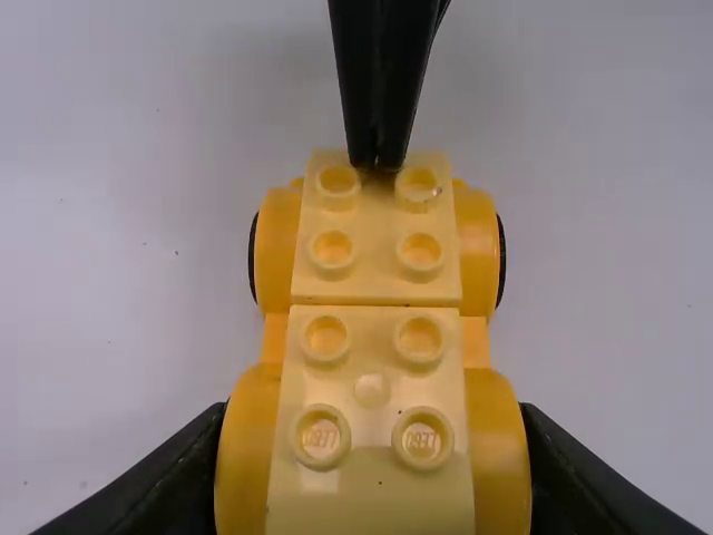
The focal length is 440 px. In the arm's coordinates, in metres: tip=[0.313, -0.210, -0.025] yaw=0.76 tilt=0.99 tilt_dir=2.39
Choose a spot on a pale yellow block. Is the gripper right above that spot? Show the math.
Pale yellow block: at (354, 468)
Where the gripper would land: (368, 429)
Offset right in the image ~ 0.000 m
Offset up in the image ~ -0.011 m
Image right, in the arm's axes = (cos(yaw), sin(yaw)) = (cos(0.76), sin(0.76)) = (0.725, 0.689)
Image up, in the arm's axes = (-sin(yaw), cos(yaw)) = (-0.689, 0.725)
Move = offset right * image right + offset up * image up = 0.000 * (0.725, 0.689) + (-0.011) * (-0.689, 0.725) = (0.008, -0.008) m
New position = tip + move = (0.313, -0.210) + (0.008, -0.008) = (0.321, -0.218) m
Distance to move = sqrt(0.008**2 + (-0.008)**2) = 0.011 m
Lined up (within 0.02 m)? 0.011 < 0.02, so yes
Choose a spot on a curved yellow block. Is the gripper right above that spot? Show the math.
Curved yellow block: at (498, 440)
Where the gripper would land: (368, 429)
Offset right in the image ~ 0.024 m
Offset up in the image ~ -0.005 m
Image right, in the arm's axes = (cos(yaw), sin(yaw)) = (cos(0.76), sin(0.76)) = (0.725, 0.689)
Image up, in the arm's axes = (-sin(yaw), cos(yaw)) = (-0.689, 0.725)
Move = offset right * image right + offset up * image up = 0.024 * (0.725, 0.689) + (-0.005) * (-0.689, 0.725) = (0.021, 0.013) m
New position = tip + move = (0.313, -0.210) + (0.021, 0.013) = (0.334, -0.197) m
Distance to move = sqrt(0.021**2 + 0.013**2) = 0.025 m
Lined up (within 0.02 m)? 0.025 >= 0.02, so no
